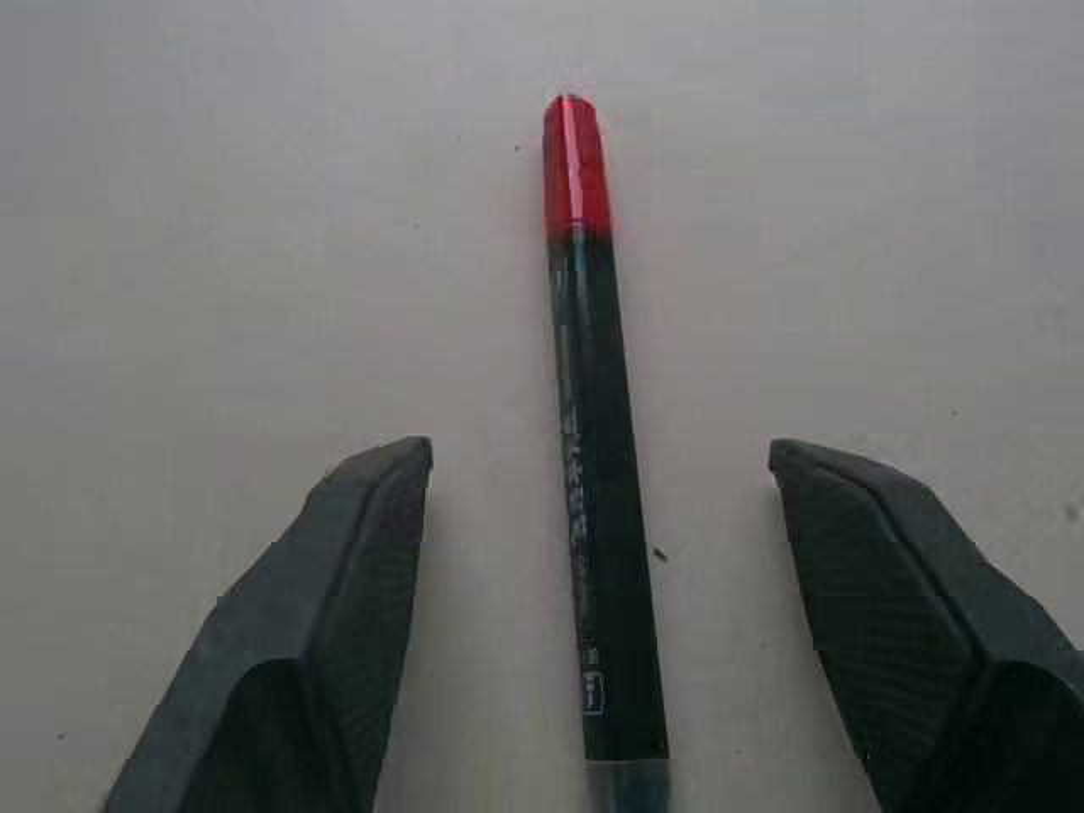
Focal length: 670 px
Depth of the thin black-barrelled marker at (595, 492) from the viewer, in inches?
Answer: 3.8
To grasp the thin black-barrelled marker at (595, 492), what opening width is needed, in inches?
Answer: 0.4
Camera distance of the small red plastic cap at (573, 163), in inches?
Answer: 4.6
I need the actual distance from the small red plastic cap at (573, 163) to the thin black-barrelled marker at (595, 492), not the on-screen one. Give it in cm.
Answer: 5.8
